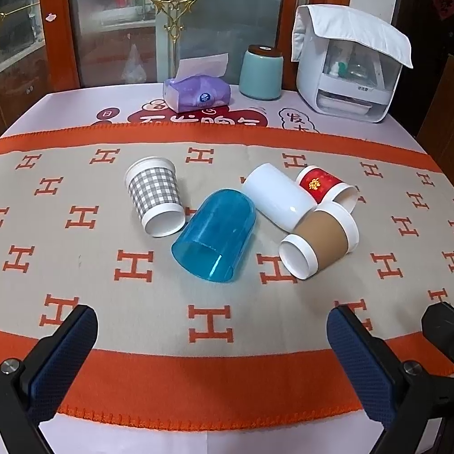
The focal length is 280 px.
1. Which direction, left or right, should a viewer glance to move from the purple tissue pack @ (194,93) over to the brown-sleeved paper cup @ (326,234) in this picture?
right
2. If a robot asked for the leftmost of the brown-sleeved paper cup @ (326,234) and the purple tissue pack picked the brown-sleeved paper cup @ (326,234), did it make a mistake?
yes
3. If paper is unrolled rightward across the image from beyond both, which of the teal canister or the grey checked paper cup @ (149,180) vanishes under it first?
the grey checked paper cup
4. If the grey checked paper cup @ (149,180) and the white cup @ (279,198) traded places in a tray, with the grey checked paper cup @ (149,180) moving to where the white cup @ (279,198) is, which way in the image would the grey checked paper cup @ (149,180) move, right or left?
right
